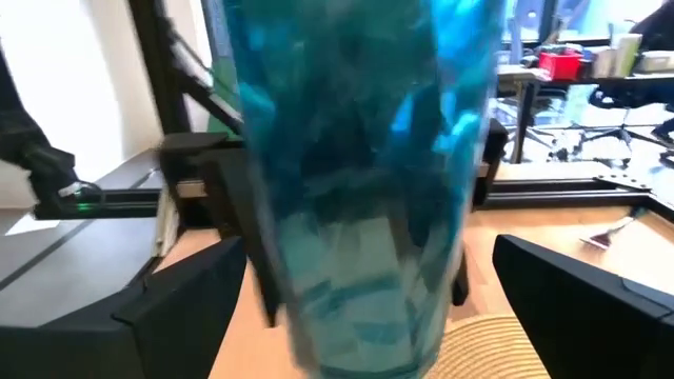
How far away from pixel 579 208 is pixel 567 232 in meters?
0.08

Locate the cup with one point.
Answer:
(348, 212)

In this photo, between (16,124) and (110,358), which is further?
(16,124)

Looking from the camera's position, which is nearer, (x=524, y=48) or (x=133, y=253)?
(x=133, y=253)

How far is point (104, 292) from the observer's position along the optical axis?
428 millimetres

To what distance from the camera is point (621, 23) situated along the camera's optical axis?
2.51 meters

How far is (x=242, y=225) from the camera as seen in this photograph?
14.5cm

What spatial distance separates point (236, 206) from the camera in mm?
152

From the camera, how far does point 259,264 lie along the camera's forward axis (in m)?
0.13

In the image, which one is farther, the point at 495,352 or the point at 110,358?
the point at 495,352

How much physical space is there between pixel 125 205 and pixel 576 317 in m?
0.67

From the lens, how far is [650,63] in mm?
2028

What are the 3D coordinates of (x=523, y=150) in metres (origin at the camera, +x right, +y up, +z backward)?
(1.403, 0.306, -2.660)

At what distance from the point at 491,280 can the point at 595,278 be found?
36.1cm

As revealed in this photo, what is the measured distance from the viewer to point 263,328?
35.1 cm

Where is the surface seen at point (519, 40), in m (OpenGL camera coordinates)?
(1.479, 1.254, -2.862)

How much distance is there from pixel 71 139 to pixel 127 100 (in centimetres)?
62.5

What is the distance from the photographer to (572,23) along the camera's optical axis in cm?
297.3
